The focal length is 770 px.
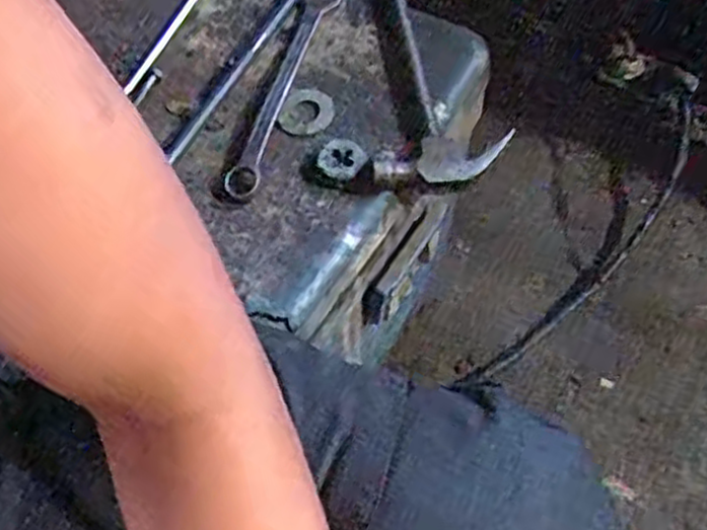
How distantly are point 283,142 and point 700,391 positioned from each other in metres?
0.584

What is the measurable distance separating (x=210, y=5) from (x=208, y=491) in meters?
0.494

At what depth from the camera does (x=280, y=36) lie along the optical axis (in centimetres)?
64.1

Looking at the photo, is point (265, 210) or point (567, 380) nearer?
point (265, 210)

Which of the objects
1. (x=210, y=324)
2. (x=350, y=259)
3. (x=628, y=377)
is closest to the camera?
(x=210, y=324)

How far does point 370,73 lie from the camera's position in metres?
0.615

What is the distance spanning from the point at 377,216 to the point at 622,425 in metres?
0.483

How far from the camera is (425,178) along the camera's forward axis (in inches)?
22.15

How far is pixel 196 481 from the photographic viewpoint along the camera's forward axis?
274 millimetres

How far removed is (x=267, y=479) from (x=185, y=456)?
0.037m

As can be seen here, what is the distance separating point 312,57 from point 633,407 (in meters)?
0.545

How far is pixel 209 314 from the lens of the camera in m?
0.268

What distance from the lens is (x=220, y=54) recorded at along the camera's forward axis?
2.104ft

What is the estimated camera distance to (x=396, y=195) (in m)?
0.562

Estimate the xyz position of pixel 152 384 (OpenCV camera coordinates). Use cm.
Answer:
(-6.8, 4.1, 25.9)

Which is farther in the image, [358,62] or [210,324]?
[358,62]

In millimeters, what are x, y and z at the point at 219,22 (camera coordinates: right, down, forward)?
(-115, -208, 652)

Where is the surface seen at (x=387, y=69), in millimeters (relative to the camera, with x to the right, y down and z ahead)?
(27, -157, 619)

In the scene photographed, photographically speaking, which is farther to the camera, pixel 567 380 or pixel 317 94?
pixel 567 380

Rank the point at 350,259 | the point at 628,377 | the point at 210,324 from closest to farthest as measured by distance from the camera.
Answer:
1. the point at 210,324
2. the point at 350,259
3. the point at 628,377

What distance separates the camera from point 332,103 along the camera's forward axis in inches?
23.99

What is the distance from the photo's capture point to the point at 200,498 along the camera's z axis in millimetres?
276

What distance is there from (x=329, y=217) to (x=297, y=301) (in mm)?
70
